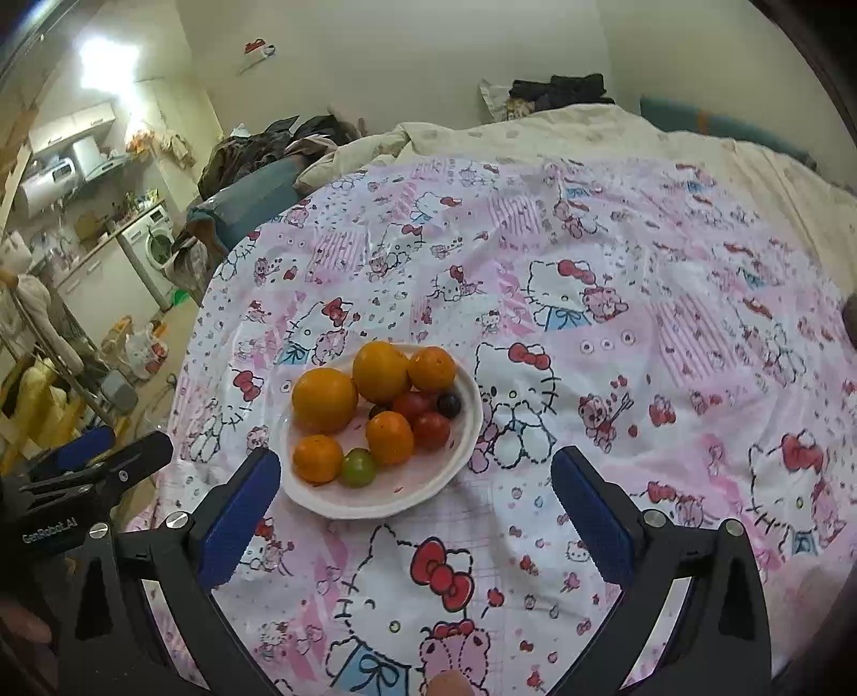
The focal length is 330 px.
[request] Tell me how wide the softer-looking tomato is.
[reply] Around 31 millimeters
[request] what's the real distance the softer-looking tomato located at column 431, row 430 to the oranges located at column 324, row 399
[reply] Around 100 millimeters
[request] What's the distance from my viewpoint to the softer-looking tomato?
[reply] Around 265 millimeters
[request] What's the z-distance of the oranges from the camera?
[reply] Around 289 millimeters
